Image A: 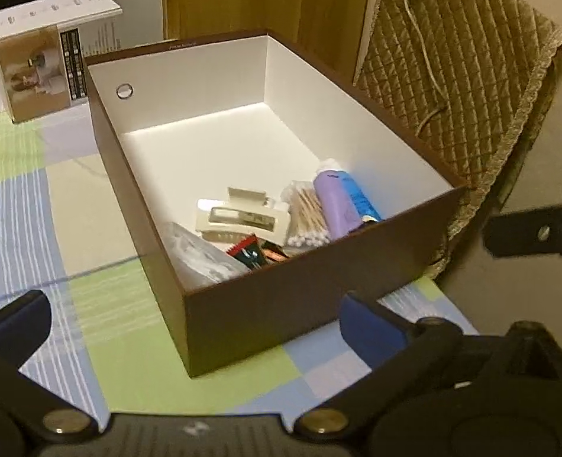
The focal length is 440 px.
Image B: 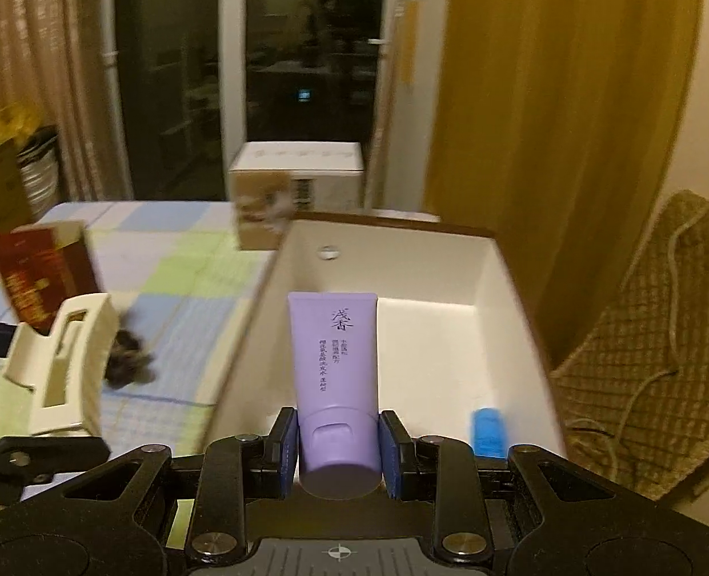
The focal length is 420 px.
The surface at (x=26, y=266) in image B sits 0.361m from the camera.
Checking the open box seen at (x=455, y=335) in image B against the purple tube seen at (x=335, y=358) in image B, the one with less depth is the purple tube.
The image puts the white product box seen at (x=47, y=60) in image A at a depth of 0.491m.
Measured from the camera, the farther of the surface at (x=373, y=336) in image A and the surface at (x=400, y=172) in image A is the surface at (x=400, y=172) in image A.
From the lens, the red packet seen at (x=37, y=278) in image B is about 0.371m away.
